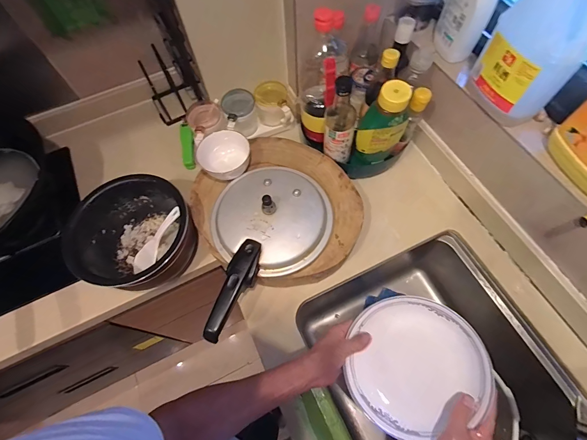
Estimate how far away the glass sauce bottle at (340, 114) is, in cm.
63.6
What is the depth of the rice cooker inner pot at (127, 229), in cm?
64.0
